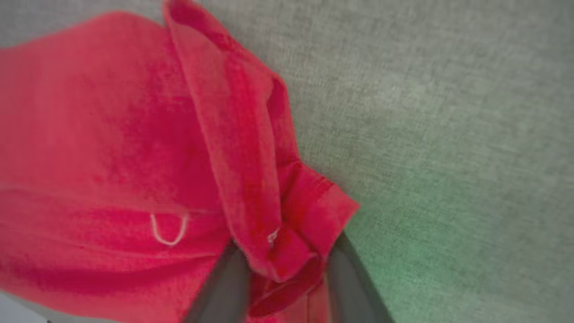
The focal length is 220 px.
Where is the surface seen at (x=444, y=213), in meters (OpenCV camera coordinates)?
(0.054, 0.018, 0.074)

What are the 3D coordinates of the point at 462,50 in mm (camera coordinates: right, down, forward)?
(52, -33, 62)

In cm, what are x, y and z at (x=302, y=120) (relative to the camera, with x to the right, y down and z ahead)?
(0.6, -1.4, 7.3)

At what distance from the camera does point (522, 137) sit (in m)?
0.065

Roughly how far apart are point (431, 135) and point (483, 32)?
3.3 centimetres

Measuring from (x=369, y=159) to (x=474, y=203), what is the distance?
3.8 cm

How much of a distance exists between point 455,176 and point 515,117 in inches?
0.97

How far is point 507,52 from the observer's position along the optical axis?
6.1cm

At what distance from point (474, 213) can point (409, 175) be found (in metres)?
0.026

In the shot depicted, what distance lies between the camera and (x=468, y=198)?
7.1cm

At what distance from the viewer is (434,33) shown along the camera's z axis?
0.204 feet

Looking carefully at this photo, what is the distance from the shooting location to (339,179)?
0.076 m

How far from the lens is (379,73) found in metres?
0.066

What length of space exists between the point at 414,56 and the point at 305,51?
0.032 m

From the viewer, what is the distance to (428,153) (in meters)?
0.070

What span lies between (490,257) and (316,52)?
0.302 ft

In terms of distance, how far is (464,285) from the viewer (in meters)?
0.078

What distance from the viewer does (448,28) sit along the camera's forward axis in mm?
61
